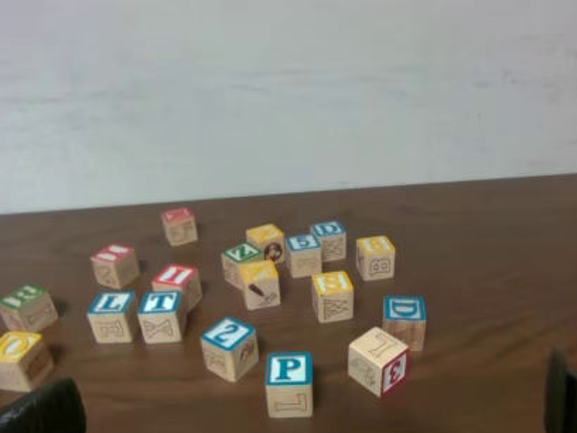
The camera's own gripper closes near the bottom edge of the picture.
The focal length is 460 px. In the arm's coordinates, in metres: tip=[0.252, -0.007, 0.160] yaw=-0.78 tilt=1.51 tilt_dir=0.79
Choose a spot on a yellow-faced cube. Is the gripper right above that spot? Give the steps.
Yellow-faced cube: pixel (19, 362)
Where the gripper would land: below the image
Offset right in the image ≈ -0.208 m
Offset up in the image ≈ 0.172 m
Image right, in the arm's axes = (cos(yaw), sin(yaw)) = (cos(-0.78), sin(-0.78)) = (0.711, -0.703)
Image up, in the arm's axes = (-sin(yaw), cos(yaw)) = (0.703, 0.711)
Move = offset right × image right + offset up × image up = -0.208 × (0.711, -0.703) + 0.172 × (0.703, 0.711) = (-0.027, 0.269) m
Target = tip + move = (0.252, -0.007) + (-0.027, 0.269) = (0.225, 0.262) m
Length of the move = √((-0.027)² + 0.269²) = 0.270 m
Lined up (within 0.02 m)? 0.270 ≥ 0.02, so no
